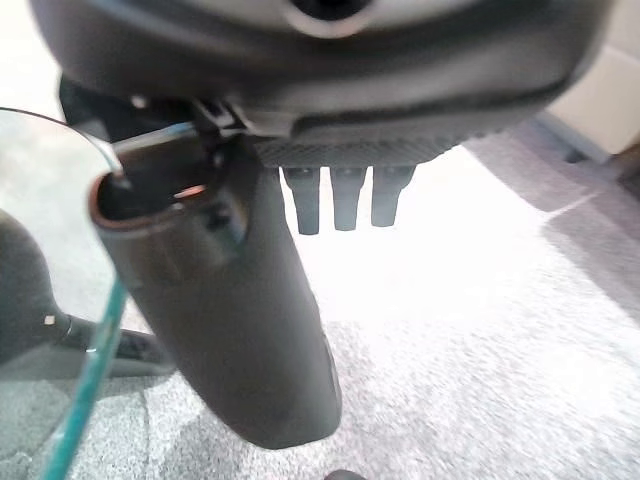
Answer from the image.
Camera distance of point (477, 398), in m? 0.408 m
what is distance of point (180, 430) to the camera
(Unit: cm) 43.2 cm
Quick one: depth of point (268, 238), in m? 0.061 m
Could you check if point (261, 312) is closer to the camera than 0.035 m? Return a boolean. false
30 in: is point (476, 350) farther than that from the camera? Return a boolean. false
